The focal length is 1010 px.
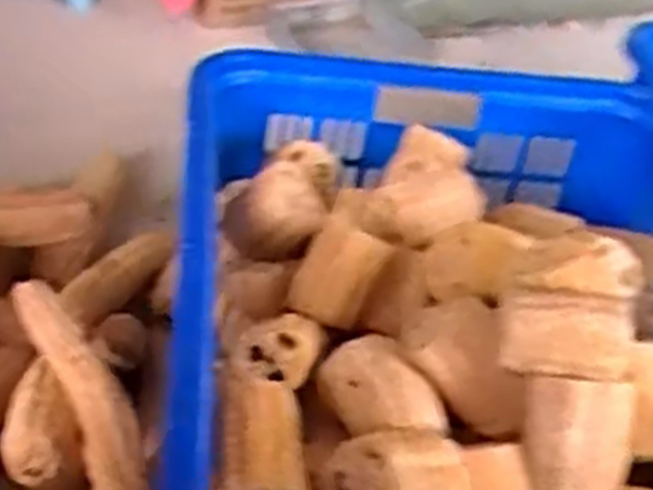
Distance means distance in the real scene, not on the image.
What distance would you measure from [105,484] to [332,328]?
25.8 cm

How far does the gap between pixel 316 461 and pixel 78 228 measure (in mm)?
549

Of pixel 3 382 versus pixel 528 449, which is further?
pixel 3 382

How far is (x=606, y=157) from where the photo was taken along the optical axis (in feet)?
4.17

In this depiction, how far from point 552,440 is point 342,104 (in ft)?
1.90

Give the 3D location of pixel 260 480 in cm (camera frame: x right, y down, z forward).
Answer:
(-5.0, 17.7, 75.5)

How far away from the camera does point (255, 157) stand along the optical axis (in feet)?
4.28

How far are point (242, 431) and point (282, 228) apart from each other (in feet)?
0.94

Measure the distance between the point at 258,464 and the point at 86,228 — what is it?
59.6 cm

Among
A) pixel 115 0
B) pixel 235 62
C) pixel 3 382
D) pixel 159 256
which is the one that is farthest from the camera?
pixel 115 0

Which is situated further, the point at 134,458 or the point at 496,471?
the point at 134,458

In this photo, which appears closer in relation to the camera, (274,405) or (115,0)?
(274,405)

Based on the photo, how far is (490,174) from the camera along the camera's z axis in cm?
130.2

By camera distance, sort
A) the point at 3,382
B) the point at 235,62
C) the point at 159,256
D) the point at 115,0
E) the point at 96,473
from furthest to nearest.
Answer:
the point at 115,0 > the point at 159,256 > the point at 235,62 > the point at 3,382 > the point at 96,473

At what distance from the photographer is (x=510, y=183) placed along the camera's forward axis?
1.32 meters

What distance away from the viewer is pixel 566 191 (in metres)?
1.33

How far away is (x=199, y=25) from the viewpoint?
221.8cm

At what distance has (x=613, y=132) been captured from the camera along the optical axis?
1.25 metres

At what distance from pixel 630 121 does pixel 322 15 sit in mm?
1157

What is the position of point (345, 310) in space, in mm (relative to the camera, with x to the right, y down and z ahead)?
(16, 59, 919)

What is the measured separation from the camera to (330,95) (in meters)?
1.25

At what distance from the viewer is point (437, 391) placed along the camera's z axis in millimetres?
859

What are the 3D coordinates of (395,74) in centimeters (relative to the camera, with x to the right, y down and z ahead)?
(8.3, -20.9, 126.5)
